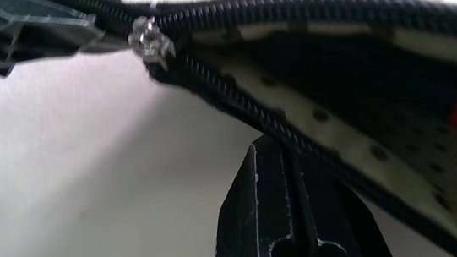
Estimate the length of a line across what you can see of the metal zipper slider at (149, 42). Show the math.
Actual span ~ 1.1 cm
Opposite edges: (133, 23), (167, 64)
Span in the image = sqrt((167 - 133)**2 + (64 - 23)**2) = 53 px
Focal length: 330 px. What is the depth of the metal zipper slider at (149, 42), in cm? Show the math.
Distance from the camera = focal length * actual span / span in the image = 330 * 1.1 / 53 = 6.8 cm
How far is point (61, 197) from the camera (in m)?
0.125
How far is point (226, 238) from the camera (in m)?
0.062
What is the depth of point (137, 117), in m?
0.139
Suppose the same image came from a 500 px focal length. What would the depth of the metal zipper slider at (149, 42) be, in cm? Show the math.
Distance from the camera = focal length * actual span / span in the image = 500 * 1.1 / 53 = 10.4 cm
